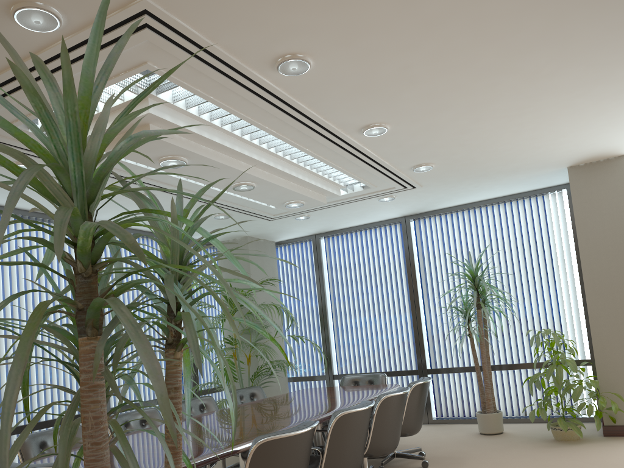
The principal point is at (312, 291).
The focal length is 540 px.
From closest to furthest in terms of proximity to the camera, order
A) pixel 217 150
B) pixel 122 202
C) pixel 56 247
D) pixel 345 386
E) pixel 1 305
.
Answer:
pixel 56 247
pixel 1 305
pixel 217 150
pixel 122 202
pixel 345 386

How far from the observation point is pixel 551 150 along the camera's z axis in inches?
216

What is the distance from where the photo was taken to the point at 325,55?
126 inches

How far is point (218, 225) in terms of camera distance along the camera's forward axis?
24.3 feet

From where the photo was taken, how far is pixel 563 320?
6990mm

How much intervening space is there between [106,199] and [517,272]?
5.25 metres

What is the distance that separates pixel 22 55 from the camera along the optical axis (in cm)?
291

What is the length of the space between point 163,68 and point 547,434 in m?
5.64

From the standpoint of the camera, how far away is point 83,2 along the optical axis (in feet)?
8.30

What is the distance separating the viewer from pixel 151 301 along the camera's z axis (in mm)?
7432

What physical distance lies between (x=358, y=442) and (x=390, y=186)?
3374mm

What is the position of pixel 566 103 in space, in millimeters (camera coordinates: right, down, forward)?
(2035, -1503, 4299)

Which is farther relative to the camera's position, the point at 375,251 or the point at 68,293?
the point at 375,251

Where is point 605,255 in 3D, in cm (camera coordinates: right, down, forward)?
(325, -39, 595)

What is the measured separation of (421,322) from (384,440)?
3.53 metres

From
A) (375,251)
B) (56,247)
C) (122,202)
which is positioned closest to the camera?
(56,247)

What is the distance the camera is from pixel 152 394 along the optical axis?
23.5 ft

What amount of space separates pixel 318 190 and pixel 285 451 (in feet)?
11.0

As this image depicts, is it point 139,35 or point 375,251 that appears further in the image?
point 375,251

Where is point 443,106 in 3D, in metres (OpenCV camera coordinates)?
(1.01, -1.42, 4.14)

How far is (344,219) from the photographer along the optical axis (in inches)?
307

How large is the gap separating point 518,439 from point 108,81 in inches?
216

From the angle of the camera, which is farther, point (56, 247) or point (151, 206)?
point (151, 206)
